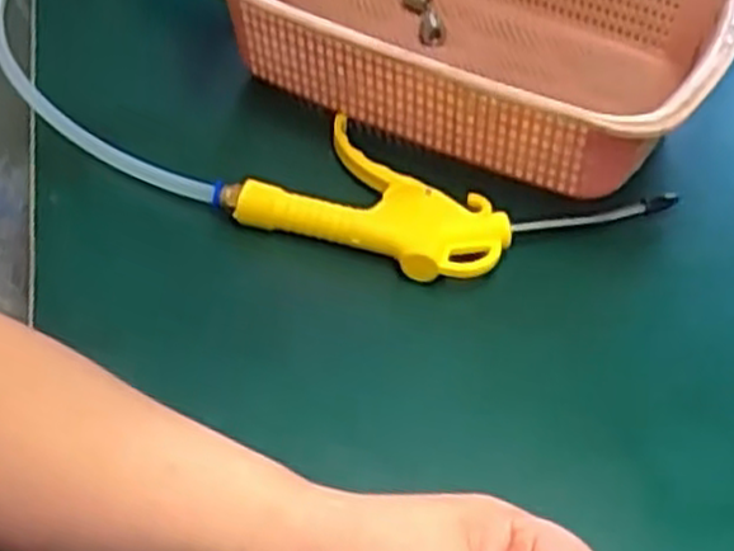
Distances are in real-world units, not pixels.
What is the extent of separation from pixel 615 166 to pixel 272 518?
0.28 m

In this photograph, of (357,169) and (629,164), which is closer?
(629,164)

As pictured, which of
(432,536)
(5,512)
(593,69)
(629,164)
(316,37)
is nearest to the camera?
(432,536)

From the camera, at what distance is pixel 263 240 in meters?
0.51

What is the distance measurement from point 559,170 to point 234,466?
0.27m

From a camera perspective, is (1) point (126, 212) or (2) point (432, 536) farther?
(1) point (126, 212)

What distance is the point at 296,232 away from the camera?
0.51 meters

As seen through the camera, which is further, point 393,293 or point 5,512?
point 393,293

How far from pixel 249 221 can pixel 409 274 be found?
92mm

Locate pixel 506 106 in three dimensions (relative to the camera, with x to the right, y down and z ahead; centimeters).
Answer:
(7.2, -8.7, 48.6)

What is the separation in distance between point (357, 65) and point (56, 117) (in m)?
0.17

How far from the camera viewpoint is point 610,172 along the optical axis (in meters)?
0.50

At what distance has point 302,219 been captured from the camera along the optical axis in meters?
0.50

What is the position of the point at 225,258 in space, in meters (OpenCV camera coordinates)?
(-0.075, -0.009, 0.510)

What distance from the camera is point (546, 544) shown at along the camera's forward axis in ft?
0.96

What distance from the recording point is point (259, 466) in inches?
12.94

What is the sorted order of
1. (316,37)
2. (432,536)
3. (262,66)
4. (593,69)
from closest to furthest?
(432,536), (316,37), (262,66), (593,69)

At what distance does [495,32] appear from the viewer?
68.2 centimetres

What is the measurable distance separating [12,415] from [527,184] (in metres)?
0.31

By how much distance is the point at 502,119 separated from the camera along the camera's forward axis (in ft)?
1.64

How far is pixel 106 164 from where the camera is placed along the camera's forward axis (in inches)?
20.99

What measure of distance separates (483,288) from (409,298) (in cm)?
4.0

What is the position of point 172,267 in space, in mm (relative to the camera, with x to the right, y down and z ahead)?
(-102, -4, 509)
